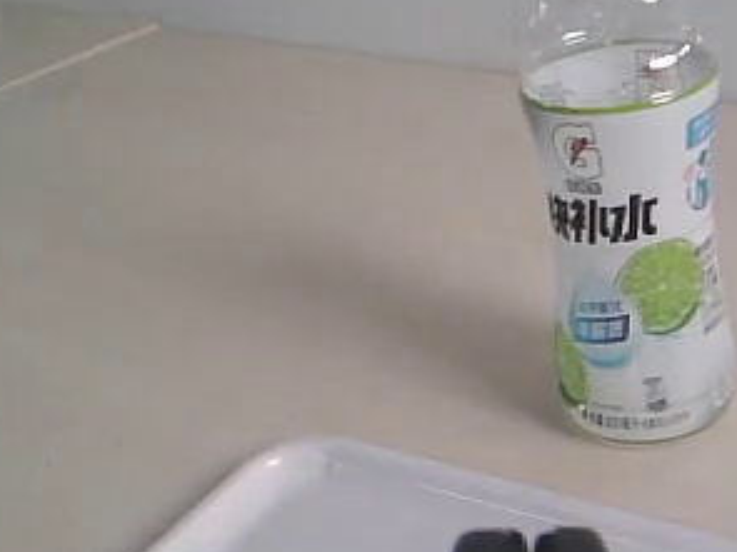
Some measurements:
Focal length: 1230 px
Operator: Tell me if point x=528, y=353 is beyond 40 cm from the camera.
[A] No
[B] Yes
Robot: [B]
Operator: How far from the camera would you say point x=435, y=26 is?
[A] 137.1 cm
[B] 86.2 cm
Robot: [B]
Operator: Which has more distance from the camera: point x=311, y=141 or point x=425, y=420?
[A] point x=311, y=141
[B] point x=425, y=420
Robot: [A]
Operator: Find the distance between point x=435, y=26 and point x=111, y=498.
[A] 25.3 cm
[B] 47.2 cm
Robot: [B]
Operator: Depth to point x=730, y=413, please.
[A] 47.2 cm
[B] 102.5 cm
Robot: [A]
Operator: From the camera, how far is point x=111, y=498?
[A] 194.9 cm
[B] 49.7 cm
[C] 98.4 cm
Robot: [B]
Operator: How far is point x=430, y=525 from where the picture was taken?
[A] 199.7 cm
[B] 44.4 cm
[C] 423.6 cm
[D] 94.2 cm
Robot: [B]
